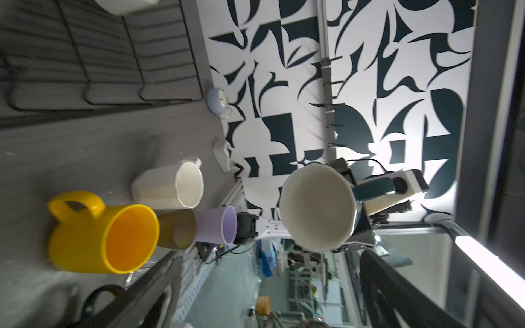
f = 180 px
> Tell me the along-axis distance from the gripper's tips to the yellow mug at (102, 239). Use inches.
About 3.6 inches, forward only.
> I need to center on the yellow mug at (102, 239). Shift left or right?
Hmm, left.
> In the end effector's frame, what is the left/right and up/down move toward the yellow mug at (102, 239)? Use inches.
Move 7.5 inches to the left and 3.5 inches down.
